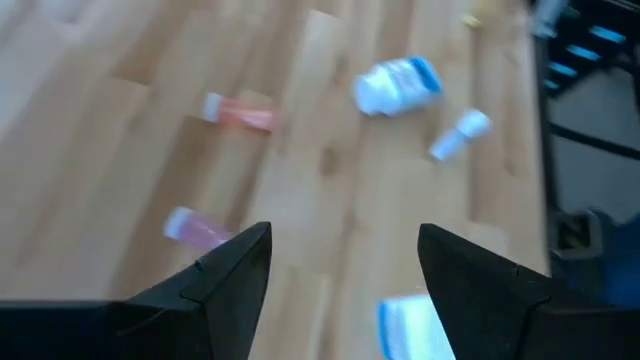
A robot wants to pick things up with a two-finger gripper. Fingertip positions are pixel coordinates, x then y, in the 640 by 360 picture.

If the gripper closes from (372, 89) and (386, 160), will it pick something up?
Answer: No

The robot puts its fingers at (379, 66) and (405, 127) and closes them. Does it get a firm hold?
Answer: Yes

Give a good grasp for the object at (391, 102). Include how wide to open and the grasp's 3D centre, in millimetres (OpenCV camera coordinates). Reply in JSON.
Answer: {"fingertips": [[377, 64], [408, 129]], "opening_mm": 90, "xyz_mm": [81, -100, 371]}

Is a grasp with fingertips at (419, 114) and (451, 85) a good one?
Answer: No

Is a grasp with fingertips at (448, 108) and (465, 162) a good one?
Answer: Yes

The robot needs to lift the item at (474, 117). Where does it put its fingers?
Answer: [[445, 110], [476, 158]]

